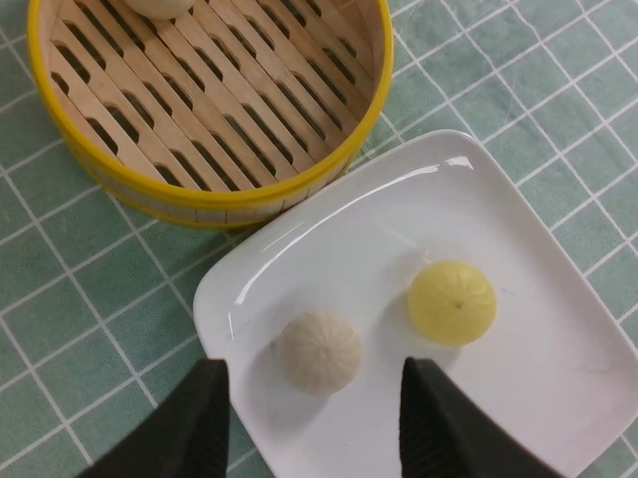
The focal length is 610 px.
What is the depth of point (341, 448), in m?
0.382
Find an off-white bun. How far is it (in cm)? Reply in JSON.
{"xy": [318, 347], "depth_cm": 35.6}
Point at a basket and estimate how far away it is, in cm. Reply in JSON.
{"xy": [213, 105], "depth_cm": 40.2}
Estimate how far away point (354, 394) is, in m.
0.391
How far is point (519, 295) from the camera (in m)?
0.420
